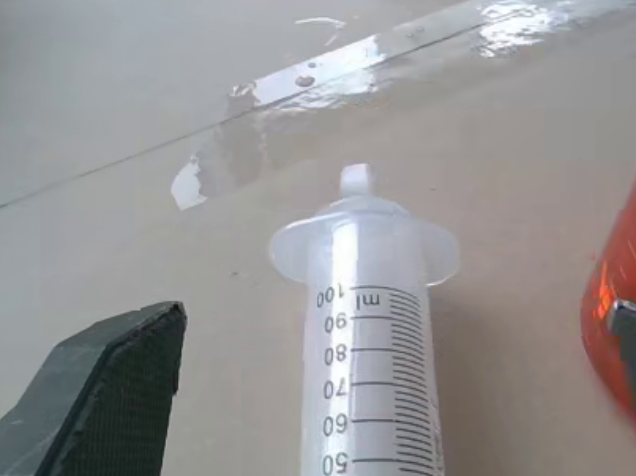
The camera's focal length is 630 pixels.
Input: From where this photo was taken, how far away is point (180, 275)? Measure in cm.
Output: approx. 19.3 cm
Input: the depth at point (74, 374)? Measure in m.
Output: approx. 0.071 m
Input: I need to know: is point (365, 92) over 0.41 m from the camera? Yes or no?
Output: no
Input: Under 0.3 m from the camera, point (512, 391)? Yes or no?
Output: yes
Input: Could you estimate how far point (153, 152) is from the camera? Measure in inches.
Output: approx. 9.1 in
